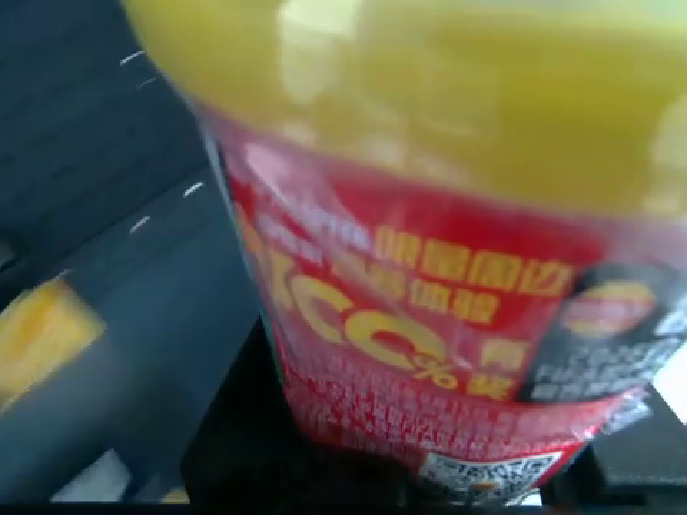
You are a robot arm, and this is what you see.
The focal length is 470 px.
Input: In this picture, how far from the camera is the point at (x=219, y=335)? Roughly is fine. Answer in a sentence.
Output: The depth of the point at (x=219, y=335) is 37 cm.
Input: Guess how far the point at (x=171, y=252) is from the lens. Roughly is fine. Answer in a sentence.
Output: Looking through the camera, the point at (x=171, y=252) is about 41 cm away.
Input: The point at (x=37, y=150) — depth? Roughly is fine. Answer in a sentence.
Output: The point at (x=37, y=150) appears at a camera distance of 30 cm.
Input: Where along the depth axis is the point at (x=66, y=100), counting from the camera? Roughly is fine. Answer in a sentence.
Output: The point at (x=66, y=100) has a depth from the camera of 29 cm.
